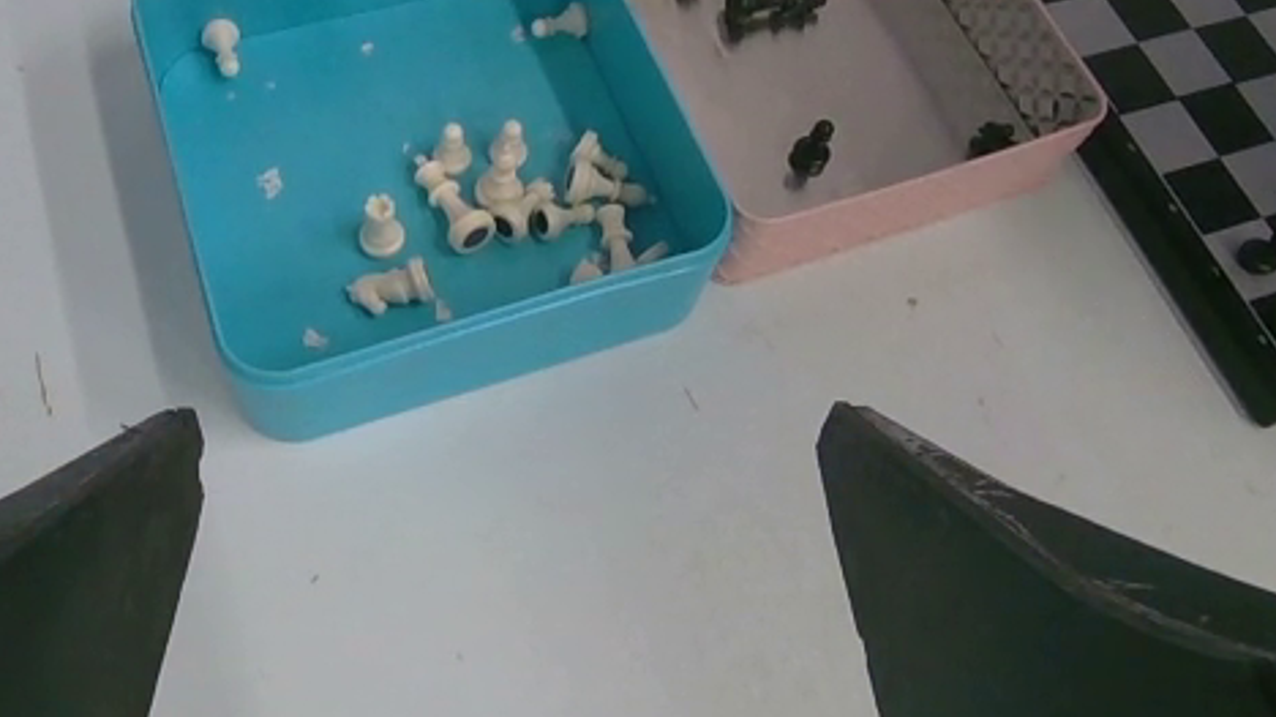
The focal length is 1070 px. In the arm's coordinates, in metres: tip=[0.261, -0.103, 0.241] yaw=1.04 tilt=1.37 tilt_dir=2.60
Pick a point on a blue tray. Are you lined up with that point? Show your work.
Blue tray: at (380, 25)
Where the gripper would land if lowered vertically: (469, 673)
Gap right in the picture: about -0.045 m
Gap up in the picture: about 0.269 m
Picture right, in the arm's axes = (cos(yaw), sin(yaw)) = (cos(1.04), sin(1.04)) = (0.506, 0.862)
Picture up, in the arm's axes = (-sin(yaw), cos(yaw)) = (-0.862, 0.506)
Move = gap right * picture right + gap up * picture up = -0.045 * (0.506, 0.862) + 0.269 * (-0.862, 0.506) = (-0.255, 0.097) m
Goal = tip + move = (0.261, -0.103) + (-0.255, 0.097) = (0.006, -0.006) m
Length of the move = sqrt((-0.255)^2 + 0.097^2) = 0.273 m
Lined up (within 0.02 m)? 0.273 >= 0.02, so no
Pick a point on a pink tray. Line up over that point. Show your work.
Pink tray: at (931, 47)
Where the gripper would land if lowered vertically: (469, 673)
Gap right in the picture: about 0.206 m
Gap up in the picture: about 0.275 m
Picture right, in the arm's axes = (cos(yaw), sin(yaw)) = (cos(1.04), sin(1.04)) = (0.506, 0.862)
Picture up, in the arm's axes = (-sin(yaw), cos(yaw)) = (-0.862, 0.506)
Move = gap right * picture right + gap up * picture up = 0.206 * (0.506, 0.862) + 0.275 * (-0.862, 0.506) = (-0.133, 0.317) m
Goal = tip + move = (0.261, -0.103) + (-0.133, 0.317) = (0.128, 0.214) m
Length of the move = sqrt((-0.133)^2 + 0.317^2) = 0.344 m
Lined up before moving (within 0.02 m)? 0.344 >= 0.02, so no
